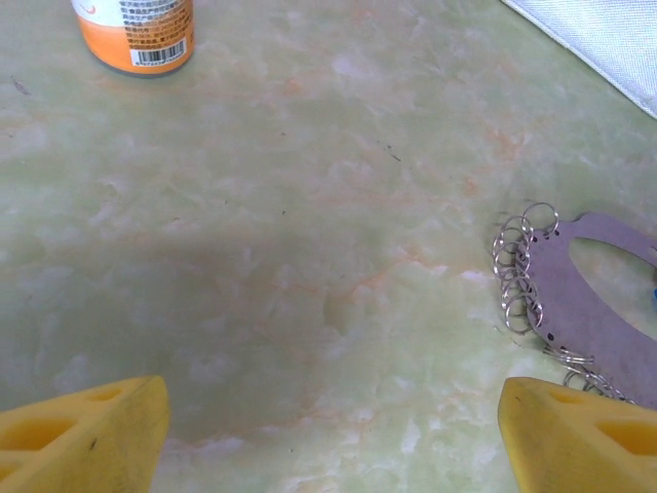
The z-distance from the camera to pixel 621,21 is 12 in.
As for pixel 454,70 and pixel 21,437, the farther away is pixel 454,70.
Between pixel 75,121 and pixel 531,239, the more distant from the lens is pixel 531,239.
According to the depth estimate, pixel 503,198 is 10 in from the camera.
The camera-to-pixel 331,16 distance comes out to 10 in.
